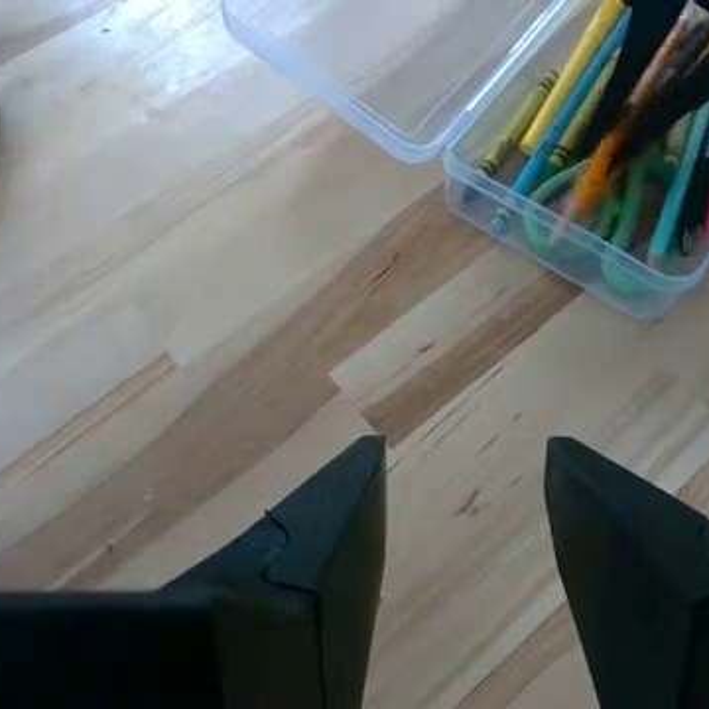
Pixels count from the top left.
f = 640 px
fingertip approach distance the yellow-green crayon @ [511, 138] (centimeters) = 25
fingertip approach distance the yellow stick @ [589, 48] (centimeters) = 28
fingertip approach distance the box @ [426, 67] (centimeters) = 30
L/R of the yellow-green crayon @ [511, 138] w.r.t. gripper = right
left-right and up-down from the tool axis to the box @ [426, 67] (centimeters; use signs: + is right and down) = (-1, -9)
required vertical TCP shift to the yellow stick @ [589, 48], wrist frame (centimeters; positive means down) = -10
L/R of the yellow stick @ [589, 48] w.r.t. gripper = right
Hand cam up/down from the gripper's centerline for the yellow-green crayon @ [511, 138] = up
